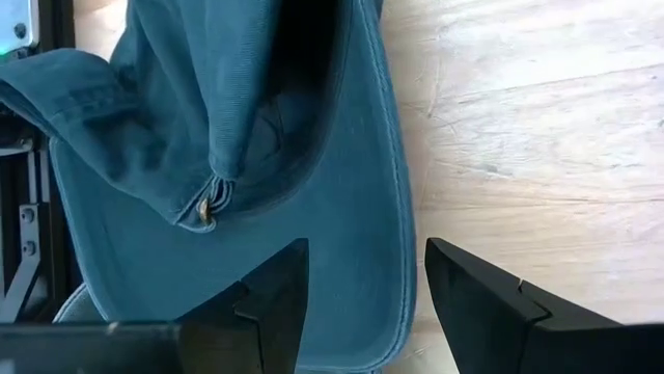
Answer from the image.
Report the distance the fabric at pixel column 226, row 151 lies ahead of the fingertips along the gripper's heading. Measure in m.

0.02 m

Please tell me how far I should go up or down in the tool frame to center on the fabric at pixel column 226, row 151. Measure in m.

up 0.03 m

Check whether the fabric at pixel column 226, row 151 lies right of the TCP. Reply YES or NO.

NO

